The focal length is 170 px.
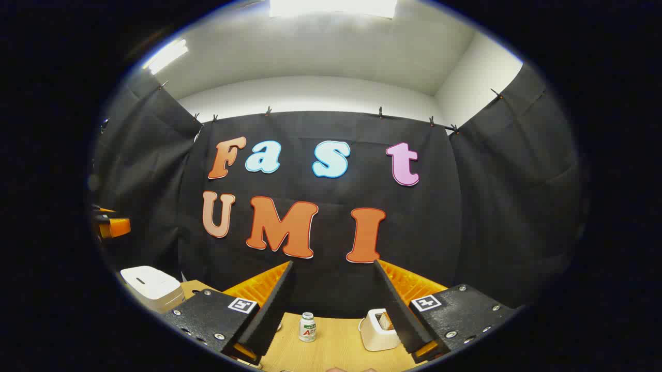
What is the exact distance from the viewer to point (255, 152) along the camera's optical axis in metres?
0.870

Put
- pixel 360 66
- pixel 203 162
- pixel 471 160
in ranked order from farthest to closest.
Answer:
pixel 360 66, pixel 203 162, pixel 471 160

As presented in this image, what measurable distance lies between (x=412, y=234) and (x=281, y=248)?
624mm

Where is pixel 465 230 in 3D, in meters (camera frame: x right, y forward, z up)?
(0.693, 0.629, -0.237)

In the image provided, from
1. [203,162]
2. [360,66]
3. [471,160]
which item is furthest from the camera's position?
[360,66]

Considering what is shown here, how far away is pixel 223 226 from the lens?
2.463 ft

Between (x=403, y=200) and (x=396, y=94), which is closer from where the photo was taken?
(x=403, y=200)

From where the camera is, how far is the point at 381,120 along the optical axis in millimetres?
903

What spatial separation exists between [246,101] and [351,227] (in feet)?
6.449

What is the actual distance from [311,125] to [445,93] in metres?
2.112

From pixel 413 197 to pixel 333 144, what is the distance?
512 millimetres

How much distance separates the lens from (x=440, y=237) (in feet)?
2.170

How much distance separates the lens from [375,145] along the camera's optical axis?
2.785 ft

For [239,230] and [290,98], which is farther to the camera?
[290,98]

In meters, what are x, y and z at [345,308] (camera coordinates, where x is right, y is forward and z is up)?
(0.064, 0.601, -0.645)

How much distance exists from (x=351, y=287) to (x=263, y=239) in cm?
48.8

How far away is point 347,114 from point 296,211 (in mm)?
712

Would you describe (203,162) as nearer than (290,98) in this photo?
Yes

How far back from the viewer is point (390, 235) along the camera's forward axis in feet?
2.278

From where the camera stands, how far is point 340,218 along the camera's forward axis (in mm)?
734

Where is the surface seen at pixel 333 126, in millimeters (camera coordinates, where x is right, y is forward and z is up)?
(8, 901, 417)

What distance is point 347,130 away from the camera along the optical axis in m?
0.888

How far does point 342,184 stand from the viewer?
0.784m
